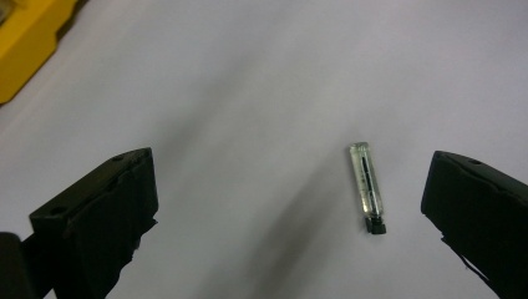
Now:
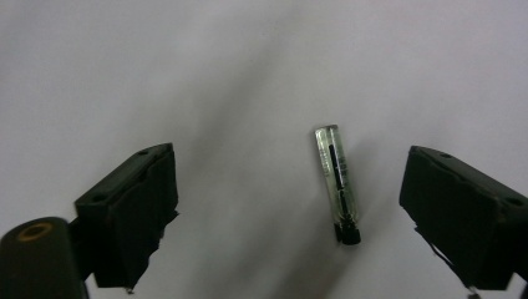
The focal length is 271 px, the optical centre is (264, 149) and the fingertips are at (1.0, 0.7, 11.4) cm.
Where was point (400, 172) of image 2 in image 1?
[424, 178]
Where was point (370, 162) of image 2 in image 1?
[396, 167]
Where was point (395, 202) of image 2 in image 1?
[417, 208]
